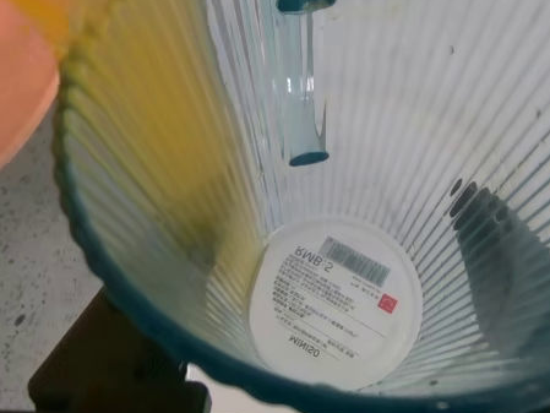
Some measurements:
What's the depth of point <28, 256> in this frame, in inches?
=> Depth: 8.5 in.
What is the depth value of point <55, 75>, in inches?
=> It's 4.2 in away.
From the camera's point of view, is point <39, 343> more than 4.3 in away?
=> Yes
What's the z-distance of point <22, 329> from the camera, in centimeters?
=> Close to 22.3 cm.
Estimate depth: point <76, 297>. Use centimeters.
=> Somewhere near 26.5 cm.
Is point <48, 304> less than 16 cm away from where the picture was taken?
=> No
